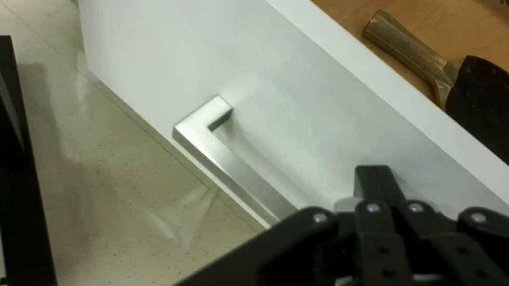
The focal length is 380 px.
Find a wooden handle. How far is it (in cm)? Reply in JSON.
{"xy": [410, 50], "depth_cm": 36.4}
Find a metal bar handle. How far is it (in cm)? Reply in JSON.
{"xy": [237, 169], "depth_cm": 19.1}
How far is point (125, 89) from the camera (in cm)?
26.4
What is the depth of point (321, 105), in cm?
16.9
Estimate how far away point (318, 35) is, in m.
0.154
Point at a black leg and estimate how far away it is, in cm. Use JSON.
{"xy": [20, 211], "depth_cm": 76.1}
